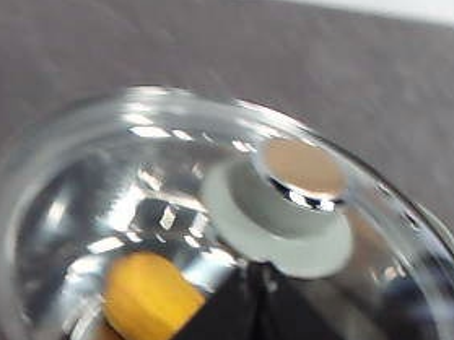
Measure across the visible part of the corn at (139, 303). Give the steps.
True span ≈ 4.2 cm
Edge pixels: (114, 329), (175, 268)
Span in pixels = √((175 − 114)² + (329 − 268)²) = 86 px
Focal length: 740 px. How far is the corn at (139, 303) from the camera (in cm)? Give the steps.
Distance from the camera = focal length × true span ÷ span in pixels = 740 × 4.2 ÷ 86 = 36.1 cm
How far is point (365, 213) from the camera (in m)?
0.406
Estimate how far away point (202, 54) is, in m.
0.743
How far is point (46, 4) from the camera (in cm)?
70.3
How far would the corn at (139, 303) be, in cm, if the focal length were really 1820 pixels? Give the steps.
Distance from the camera = focal length × true span ÷ span in pixels = 1820 × 4.2 ÷ 86 = 88.9 cm
